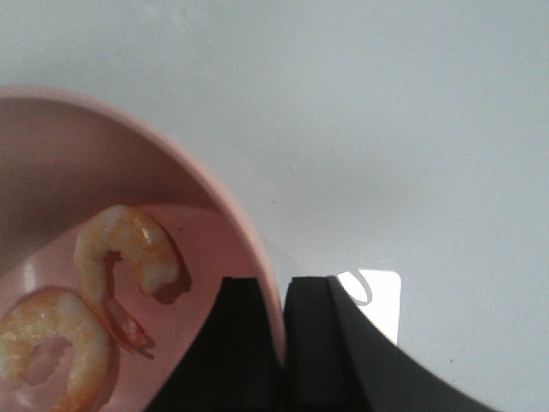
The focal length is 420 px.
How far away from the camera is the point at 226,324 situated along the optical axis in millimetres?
89

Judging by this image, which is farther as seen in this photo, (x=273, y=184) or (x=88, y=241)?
(x=273, y=184)

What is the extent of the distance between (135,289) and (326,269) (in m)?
0.09

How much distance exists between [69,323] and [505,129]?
7.88 inches

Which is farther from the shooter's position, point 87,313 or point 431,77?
point 431,77

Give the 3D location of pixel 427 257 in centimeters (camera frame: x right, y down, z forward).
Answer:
(7.3, 2.8, 19.8)

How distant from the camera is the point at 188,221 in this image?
169 millimetres

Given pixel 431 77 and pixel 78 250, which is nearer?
pixel 78 250

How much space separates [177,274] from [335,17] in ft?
0.43

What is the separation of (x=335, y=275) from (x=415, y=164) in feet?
0.21

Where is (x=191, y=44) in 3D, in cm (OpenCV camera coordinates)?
(-3.6, -6.8, 19.1)

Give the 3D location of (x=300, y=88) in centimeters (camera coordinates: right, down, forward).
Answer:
(1.3, -4.9, 19.2)

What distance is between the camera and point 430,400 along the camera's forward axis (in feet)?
0.22

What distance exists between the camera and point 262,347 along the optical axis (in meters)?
0.08

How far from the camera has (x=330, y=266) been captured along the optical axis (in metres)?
0.20

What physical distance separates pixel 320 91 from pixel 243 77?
1.40 inches

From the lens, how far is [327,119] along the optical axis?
19.3 cm

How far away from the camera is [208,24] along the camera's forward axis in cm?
19.0

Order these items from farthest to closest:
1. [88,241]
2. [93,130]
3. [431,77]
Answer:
1. [431,77]
2. [88,241]
3. [93,130]

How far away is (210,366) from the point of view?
7.7cm

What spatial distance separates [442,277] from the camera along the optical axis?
199mm

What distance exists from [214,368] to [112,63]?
16.0 centimetres

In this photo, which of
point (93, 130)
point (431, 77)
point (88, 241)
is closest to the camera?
point (93, 130)
